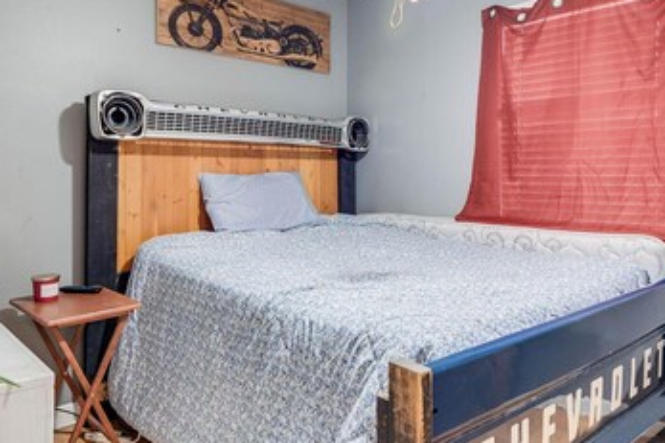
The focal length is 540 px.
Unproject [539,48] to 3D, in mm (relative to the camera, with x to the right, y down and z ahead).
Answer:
(1042, -870, 2640)

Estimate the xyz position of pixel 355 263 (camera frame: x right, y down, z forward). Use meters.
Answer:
(0.09, 0.16, 2.15)

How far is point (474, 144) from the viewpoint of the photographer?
301 cm

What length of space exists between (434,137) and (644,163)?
123 centimetres

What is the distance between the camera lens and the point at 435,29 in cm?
320

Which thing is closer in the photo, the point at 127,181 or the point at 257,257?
the point at 257,257

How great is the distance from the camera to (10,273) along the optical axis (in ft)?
8.26

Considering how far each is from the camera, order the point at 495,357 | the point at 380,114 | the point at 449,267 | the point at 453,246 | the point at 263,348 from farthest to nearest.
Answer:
the point at 380,114 → the point at 453,246 → the point at 449,267 → the point at 263,348 → the point at 495,357

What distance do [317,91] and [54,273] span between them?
1938mm

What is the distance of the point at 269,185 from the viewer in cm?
309

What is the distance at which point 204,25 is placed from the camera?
3039 mm

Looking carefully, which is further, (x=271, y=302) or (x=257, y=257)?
(x=257, y=257)

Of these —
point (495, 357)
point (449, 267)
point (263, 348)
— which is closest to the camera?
point (495, 357)

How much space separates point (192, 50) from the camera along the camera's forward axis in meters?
3.03

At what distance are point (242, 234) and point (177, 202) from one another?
47 centimetres

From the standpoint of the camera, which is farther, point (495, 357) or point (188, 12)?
point (188, 12)

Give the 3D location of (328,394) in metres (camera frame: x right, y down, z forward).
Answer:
(-0.01, 0.42, 1.36)

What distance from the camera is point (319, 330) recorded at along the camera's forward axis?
4.66ft

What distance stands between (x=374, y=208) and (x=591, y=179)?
1.52 metres

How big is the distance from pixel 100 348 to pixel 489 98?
90.5 inches

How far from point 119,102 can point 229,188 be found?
0.71m

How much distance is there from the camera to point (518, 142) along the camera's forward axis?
9.03 ft

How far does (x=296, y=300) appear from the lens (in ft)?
5.23
